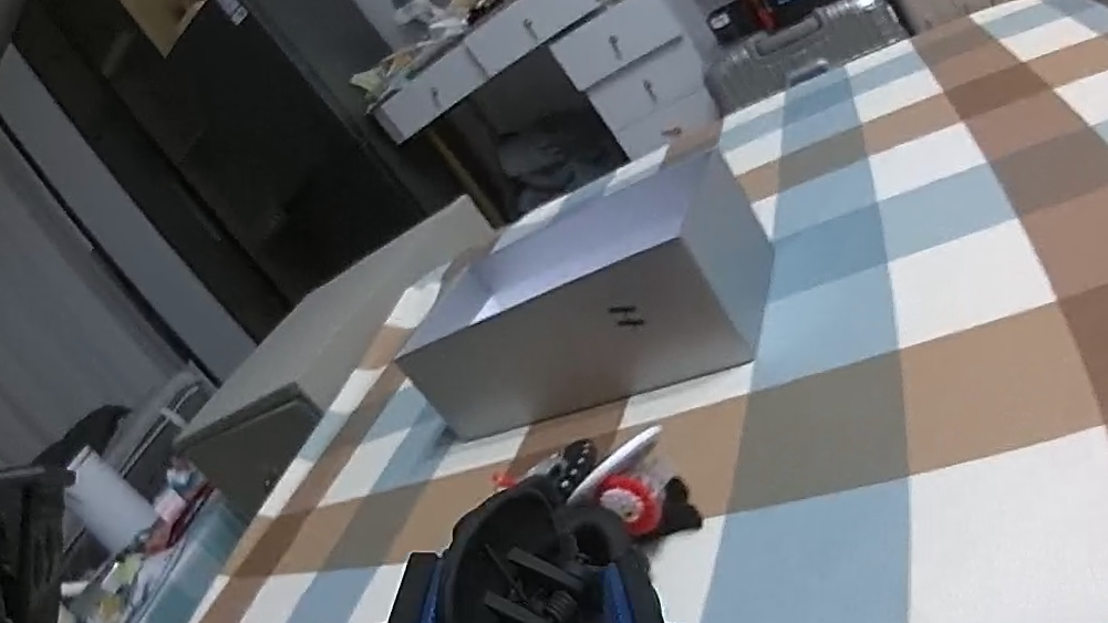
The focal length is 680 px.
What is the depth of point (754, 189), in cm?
41.9
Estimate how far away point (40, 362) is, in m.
2.90
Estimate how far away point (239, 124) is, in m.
2.15
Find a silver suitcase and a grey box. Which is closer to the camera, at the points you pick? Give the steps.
Silver suitcase: at (857, 26), depth ≈ 116.3 cm
Grey box: at (642, 291), depth ≈ 27.4 cm
Depths: 27.4 < 116.3
Closer to the camera: grey box
